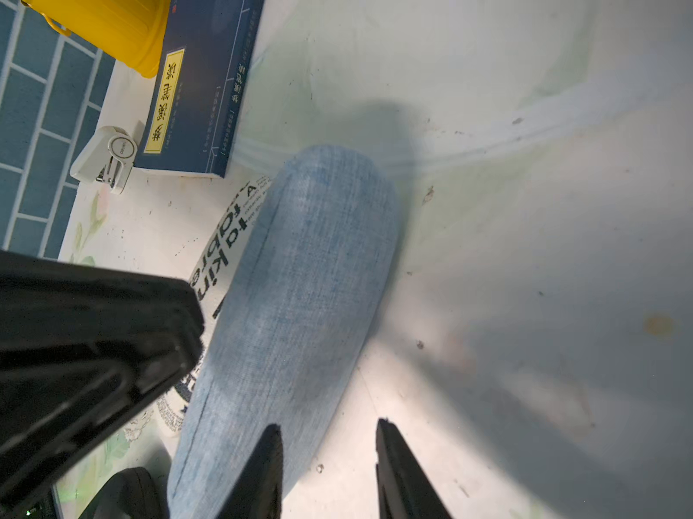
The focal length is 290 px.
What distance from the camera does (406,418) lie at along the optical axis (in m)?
0.13

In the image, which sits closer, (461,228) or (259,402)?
(259,402)

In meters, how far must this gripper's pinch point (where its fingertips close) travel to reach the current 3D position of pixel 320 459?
0.07

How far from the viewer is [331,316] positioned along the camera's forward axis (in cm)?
11.0

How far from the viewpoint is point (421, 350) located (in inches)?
5.07

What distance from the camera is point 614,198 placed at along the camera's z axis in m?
0.10

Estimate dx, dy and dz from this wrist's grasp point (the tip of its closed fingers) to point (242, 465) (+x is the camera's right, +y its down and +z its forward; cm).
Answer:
(-3.2, 1.6, 0.8)

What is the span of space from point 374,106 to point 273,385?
0.14 metres

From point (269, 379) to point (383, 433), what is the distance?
0.137 ft

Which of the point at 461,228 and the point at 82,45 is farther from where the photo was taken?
the point at 82,45

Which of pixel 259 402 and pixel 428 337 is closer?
pixel 259 402

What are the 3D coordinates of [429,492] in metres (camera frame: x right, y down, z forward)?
(0.019, 0.049, 0.066)

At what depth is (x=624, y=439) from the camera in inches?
3.73

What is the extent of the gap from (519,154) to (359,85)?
0.304ft

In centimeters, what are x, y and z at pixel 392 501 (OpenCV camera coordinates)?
(1.1, 5.8, 7.4)

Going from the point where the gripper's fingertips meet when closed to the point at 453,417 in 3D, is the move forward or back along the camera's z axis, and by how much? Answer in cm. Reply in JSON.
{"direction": "forward", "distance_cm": 2.5}

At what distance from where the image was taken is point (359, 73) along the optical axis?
169 millimetres

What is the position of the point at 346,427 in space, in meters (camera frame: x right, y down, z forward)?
(0.000, 0.076, 0.141)

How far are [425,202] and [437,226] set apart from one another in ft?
0.04

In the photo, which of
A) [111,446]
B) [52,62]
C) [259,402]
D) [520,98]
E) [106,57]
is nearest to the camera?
[259,402]

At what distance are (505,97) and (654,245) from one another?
0.07 metres

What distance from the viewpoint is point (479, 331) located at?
11.9 cm

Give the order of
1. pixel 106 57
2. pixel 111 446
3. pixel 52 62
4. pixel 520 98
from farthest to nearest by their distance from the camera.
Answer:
pixel 106 57 > pixel 52 62 > pixel 111 446 > pixel 520 98

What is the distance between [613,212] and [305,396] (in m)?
0.12

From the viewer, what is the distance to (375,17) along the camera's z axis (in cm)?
16.9

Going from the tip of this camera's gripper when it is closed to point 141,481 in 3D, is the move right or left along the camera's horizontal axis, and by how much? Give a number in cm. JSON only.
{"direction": "left", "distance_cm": 14.1}

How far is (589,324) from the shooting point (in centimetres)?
10.3
